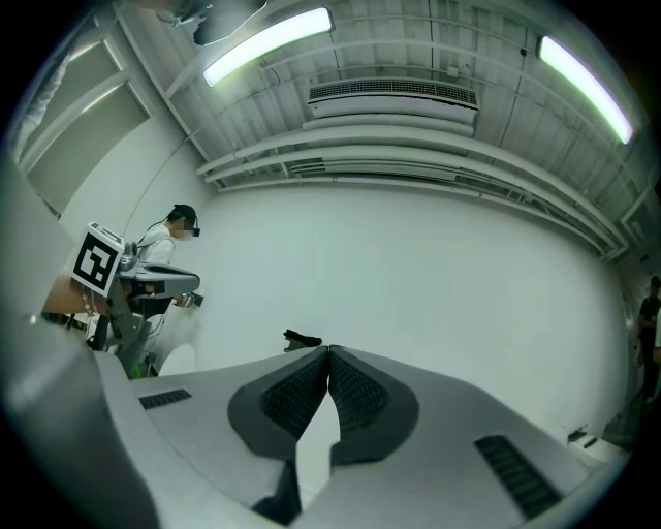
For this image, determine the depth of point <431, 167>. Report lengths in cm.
109.6 centimetres.
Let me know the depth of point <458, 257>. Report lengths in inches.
35.4 inches.
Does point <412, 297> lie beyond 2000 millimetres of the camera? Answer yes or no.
No.
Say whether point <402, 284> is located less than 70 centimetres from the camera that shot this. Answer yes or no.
No.
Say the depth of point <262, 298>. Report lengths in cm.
106.0 centimetres.
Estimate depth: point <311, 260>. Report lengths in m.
1.132 metres.
